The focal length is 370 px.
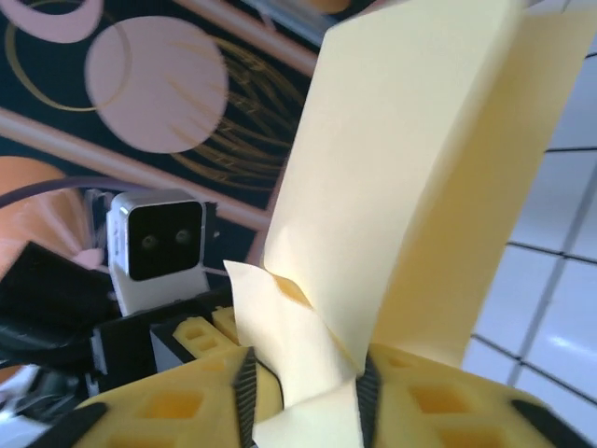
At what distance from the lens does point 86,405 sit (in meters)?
0.06

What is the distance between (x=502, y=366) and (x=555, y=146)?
0.721 feet

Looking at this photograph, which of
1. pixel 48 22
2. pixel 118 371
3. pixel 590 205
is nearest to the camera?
pixel 118 371

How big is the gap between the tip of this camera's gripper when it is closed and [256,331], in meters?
0.06

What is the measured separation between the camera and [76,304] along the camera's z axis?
0.760 feet

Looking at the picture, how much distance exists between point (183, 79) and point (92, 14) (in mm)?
182

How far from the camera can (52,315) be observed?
0.22m

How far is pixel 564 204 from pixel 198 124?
630mm

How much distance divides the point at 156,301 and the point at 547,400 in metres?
0.31

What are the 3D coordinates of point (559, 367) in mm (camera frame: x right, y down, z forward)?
(209, 111, 292)

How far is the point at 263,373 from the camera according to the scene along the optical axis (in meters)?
0.14

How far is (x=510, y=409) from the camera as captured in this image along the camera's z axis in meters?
0.06

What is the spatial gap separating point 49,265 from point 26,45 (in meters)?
0.61

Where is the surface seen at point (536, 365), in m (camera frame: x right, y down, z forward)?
(0.201, 0.116, 0.308)

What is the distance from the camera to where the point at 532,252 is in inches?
13.57

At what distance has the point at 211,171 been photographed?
0.76 meters

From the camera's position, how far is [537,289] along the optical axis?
328 mm

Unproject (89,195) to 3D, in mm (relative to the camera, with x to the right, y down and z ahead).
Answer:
(-396, -62, 693)

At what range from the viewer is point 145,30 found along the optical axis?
0.68 meters

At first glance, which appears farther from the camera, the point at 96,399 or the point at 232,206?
the point at 232,206

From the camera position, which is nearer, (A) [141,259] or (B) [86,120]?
(A) [141,259]

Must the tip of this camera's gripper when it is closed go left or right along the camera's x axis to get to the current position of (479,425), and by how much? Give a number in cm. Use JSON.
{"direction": "right", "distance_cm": 2.6}

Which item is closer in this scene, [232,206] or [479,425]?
[479,425]

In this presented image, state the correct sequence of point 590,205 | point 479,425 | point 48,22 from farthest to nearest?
1. point 48,22
2. point 590,205
3. point 479,425

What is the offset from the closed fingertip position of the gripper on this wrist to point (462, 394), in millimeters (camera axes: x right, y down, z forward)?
(29, -3, -24)

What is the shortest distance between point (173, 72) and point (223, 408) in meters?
0.76

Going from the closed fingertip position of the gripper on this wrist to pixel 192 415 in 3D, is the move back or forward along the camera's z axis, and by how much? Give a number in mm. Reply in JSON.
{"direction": "back", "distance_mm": 31}
